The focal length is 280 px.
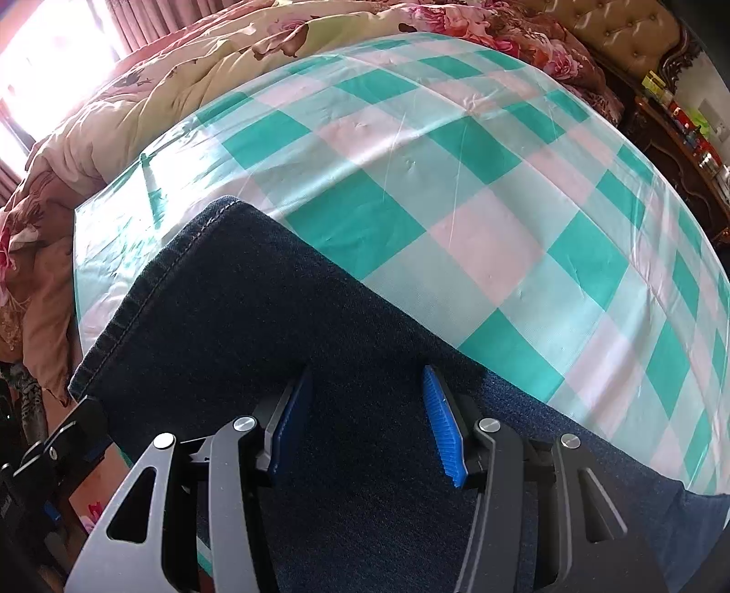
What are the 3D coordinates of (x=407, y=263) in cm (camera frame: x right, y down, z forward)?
(2.0, -1.9, 14.0)

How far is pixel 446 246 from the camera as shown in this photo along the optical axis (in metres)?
0.143

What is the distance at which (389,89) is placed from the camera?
0.192 metres

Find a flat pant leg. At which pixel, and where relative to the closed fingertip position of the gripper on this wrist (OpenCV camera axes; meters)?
[256,310], offset (-0.044, -0.033, -0.025)

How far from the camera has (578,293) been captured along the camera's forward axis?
0.438 ft

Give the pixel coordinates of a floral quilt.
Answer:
[182, 59]

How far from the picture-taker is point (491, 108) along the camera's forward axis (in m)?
0.190

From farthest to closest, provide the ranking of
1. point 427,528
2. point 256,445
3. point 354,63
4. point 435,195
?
point 354,63, point 435,195, point 427,528, point 256,445

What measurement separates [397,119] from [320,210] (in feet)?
0.326

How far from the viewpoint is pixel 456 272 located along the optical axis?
13.9 cm

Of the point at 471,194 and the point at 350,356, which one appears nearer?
the point at 350,356

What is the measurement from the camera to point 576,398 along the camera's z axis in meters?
0.114

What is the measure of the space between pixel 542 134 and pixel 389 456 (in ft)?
0.896

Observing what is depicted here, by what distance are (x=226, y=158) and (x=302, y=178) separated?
0.069 meters

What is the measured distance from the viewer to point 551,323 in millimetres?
129

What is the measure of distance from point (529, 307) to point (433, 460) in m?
0.092

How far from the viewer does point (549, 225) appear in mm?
149

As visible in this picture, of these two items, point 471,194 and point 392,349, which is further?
point 471,194

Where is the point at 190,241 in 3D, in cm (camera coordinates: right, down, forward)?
(-7.7, -2.7, 10.4)

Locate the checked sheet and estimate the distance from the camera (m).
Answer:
[479,192], 0.155 m
